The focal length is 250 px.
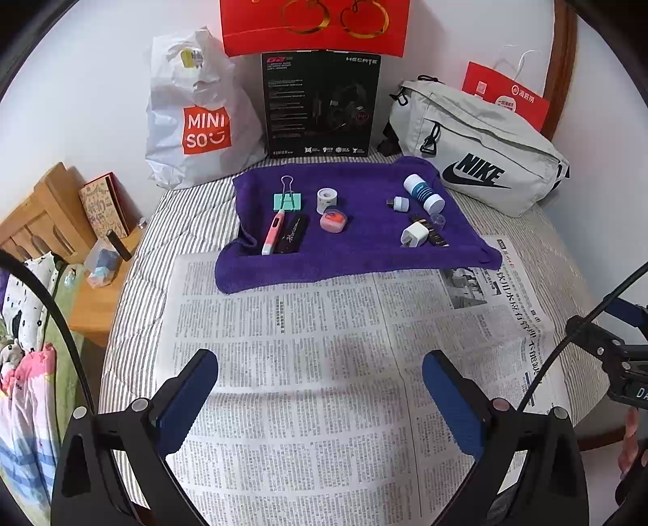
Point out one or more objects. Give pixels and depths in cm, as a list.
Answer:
- purple towel [364, 259]: 28.9 cm
- binder clip [288, 200]: 36.4 cm
- orange box [335, 220]: 33.2 cm
- plug adapter [413, 236]: 31.2 cm
- black case [290, 239]: 32.2 cm
- tape roll [327, 198]: 34.2 cm

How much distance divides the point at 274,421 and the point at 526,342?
12.93 inches

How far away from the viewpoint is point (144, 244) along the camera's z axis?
34.4 centimetres

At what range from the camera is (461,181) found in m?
0.395

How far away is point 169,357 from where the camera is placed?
0.786 feet

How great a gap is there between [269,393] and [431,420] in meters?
0.166

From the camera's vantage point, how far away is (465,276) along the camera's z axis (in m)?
0.313

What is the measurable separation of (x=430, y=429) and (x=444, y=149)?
0.443 metres

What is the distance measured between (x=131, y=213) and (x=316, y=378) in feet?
2.541

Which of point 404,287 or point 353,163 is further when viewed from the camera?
point 353,163

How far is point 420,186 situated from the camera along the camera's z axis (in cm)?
36.8

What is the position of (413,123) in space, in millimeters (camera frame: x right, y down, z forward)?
(174, -296, 374)

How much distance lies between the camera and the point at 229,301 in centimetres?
28.7

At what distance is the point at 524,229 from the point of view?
0.385 meters

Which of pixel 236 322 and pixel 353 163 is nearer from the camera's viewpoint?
pixel 236 322

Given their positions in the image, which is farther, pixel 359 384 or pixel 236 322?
pixel 236 322

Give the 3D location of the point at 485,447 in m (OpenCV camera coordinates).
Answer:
(0.048, 0.049, 0.048)

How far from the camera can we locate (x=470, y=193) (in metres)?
0.407
